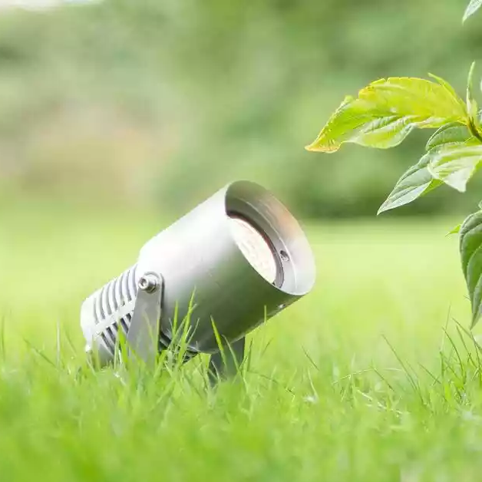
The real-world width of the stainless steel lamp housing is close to 8.1 cm.
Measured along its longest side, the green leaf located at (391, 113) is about 8.7 cm.
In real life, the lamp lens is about 4.8 cm long.
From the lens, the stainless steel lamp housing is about 81.9 cm away.
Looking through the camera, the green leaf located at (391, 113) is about 76.5 cm away.
